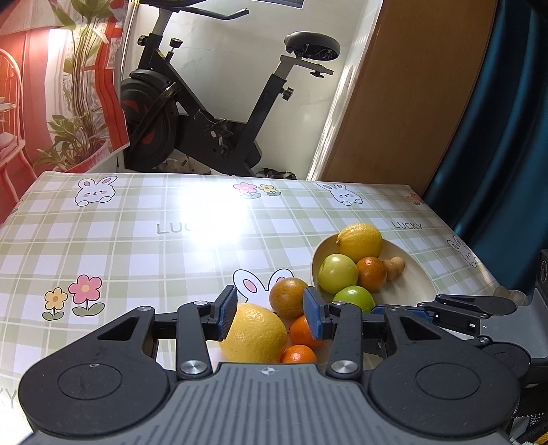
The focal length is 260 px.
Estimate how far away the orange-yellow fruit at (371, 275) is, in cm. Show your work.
True span ≈ 4.1 cm
Opposite edges: (370, 256), (373, 291)
Span in the image = √((373 − 370)² + (291 − 256)²) = 35 px
Depth = focal length × true span / span in the image = 260 × 4.1 / 35 = 30.5 cm
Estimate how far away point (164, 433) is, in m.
0.036
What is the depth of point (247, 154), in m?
1.048
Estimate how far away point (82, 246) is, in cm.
25.0
